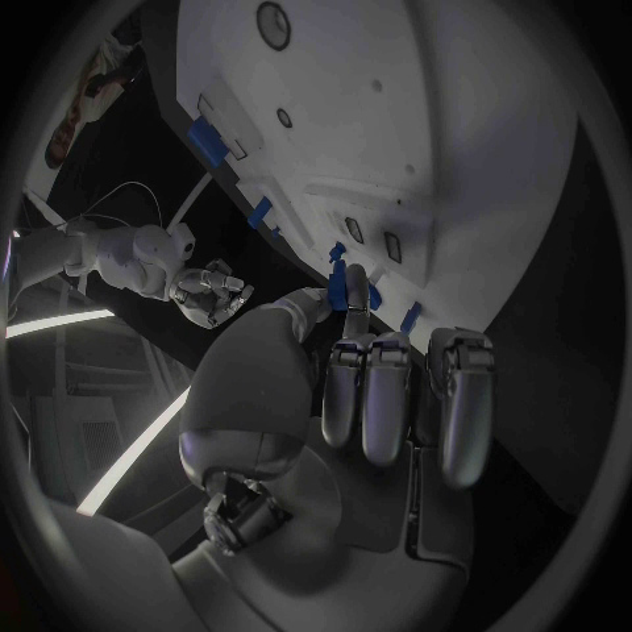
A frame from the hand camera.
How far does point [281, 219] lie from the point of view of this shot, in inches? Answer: Somewhere near 9.1 in.
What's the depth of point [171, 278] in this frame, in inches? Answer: Point [171, 278] sits about 10.0 in away.
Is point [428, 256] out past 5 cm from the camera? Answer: Yep.
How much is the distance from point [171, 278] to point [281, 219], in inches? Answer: About 8.6 in apart.
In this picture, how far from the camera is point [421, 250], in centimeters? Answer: Estimated at 8.8 cm.
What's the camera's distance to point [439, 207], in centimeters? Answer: Approximately 6.7 cm.
